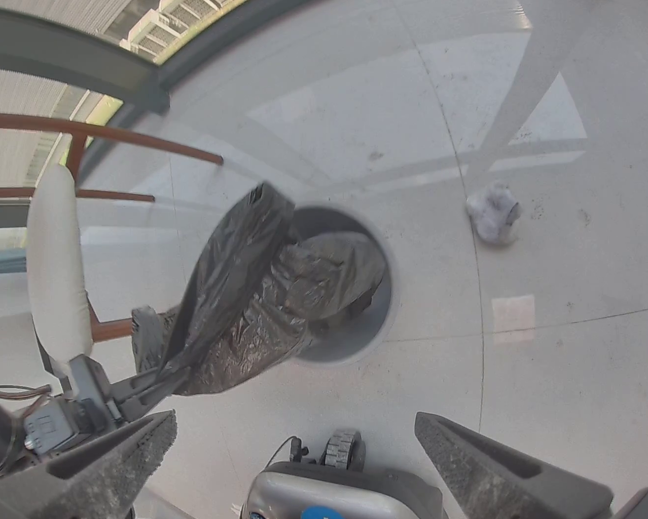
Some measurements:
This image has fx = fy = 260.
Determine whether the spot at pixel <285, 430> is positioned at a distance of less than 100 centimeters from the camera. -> Yes.
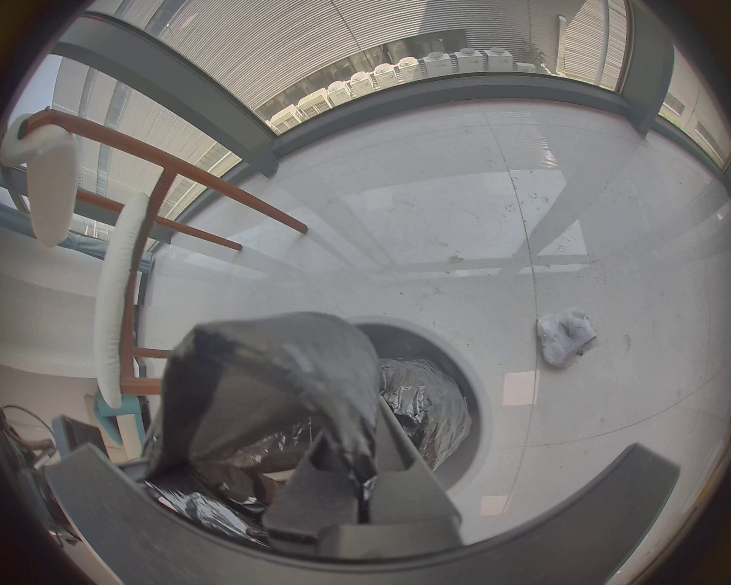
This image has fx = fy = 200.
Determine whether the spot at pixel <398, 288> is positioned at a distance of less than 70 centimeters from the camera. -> Yes.
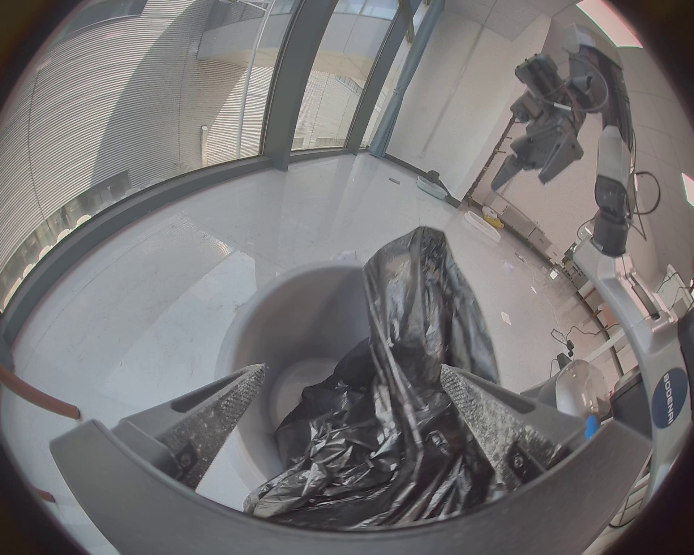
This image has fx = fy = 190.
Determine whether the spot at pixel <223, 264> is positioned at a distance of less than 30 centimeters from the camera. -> No.
